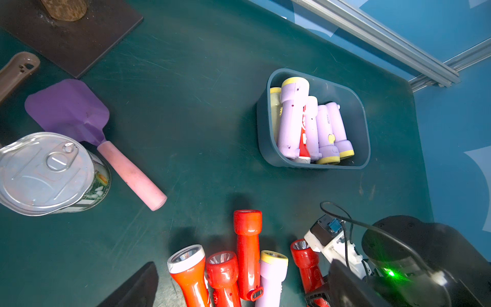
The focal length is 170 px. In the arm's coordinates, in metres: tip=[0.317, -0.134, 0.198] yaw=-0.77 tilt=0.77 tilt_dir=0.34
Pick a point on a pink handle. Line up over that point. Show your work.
Pink handle: pixel (142, 186)
Spot straight below the gripper: (195, 223)
Error right in the picture: about -0.073 m
Error up in the picture: about 0.049 m
Picture right, in the arm's axes = (cos(yaw), sin(yaw)) = (cos(-0.77), sin(-0.77)) = (0.718, -0.696)
Picture up, in the arm's axes = (-sin(yaw), cos(yaw)) = (0.696, 0.718)
Move = error right * picture right + error up * picture up = -0.073 * (0.718, -0.696) + 0.049 * (0.696, 0.718) = (-0.018, 0.086) m
Goal = tip + move = (0.317, -0.134) + (-0.018, 0.086) = (0.299, -0.048) m
Length of the move = sqrt((-0.018)^2 + 0.086^2) = 0.088 m
Lined up before moving (within 0.02 m)? 0.088 >= 0.02, so no
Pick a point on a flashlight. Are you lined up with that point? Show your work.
Flashlight: pixel (186, 261)
Spot straight below the gripper: (195, 223)
Error right in the picture: about -0.014 m
Error up in the picture: about -0.037 m
Picture right, in the arm's axes = (cos(yaw), sin(yaw)) = (cos(-0.77), sin(-0.77)) = (0.718, -0.696)
Picture up, in the arm's axes = (-sin(yaw), cos(yaw)) = (0.696, 0.718)
Move = error right * picture right + error up * picture up = -0.014 * (0.718, -0.696) + (-0.037) * (0.696, 0.718) = (-0.036, -0.017) m
Goal = tip + move = (0.317, -0.134) + (-0.036, -0.017) = (0.281, -0.151) m
Length of the move = sqrt((-0.036)^2 + (-0.017)^2) = 0.040 m
Lined up (within 0.02 m)? 0.040 >= 0.02, so no
